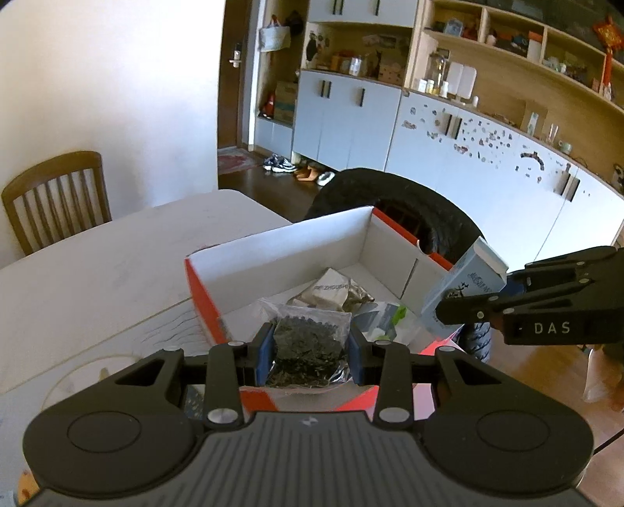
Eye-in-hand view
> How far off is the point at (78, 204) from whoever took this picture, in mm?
approximately 875mm
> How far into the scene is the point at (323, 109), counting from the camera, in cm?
approximately 218.7cm
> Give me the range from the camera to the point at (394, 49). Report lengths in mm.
approximately 1816mm
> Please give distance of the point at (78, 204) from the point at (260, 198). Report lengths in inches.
approximately 59.0in
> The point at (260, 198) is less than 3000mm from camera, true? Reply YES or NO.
YES
